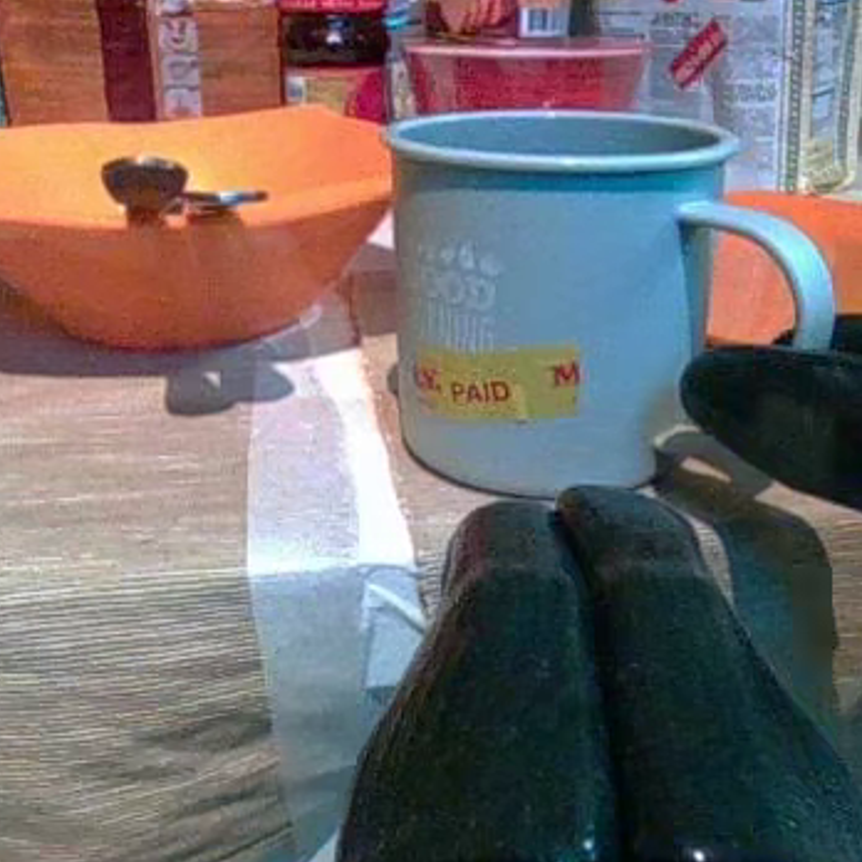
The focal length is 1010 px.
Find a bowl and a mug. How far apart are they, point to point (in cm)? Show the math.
Bowl: pixel (461, 75), depth ≈ 47.2 cm
Mug: pixel (551, 226), depth ≈ 20.9 cm
Offset across the image ≈ 13.1 cm
Depth offset = 47.2 - 20.9 = 26.3 cm
Distance = √(offset across the image² + depth offset²) = √(13.1² + 26.3²) = 29.4 cm
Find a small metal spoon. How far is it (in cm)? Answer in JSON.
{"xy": [147, 187], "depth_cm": 26.6}
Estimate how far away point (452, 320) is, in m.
0.228
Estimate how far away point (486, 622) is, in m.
0.073
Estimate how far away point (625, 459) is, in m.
0.240
